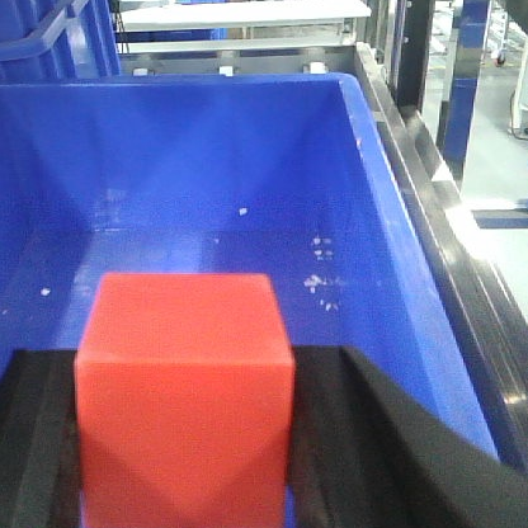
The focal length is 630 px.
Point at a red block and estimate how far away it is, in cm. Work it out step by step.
Position in the image: (184, 392)
Edge pixels: (76, 403), (292, 403)
Size in pixels = 292 − 76 = 216 px
True size ≈ 3.5 cm
Distance from the camera = focal length × true size ÷ size in pixels = 630 × 3.5 ÷ 216 = 10.2 cm
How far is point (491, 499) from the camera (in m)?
0.07
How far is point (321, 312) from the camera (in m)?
0.54
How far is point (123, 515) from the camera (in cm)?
11.2
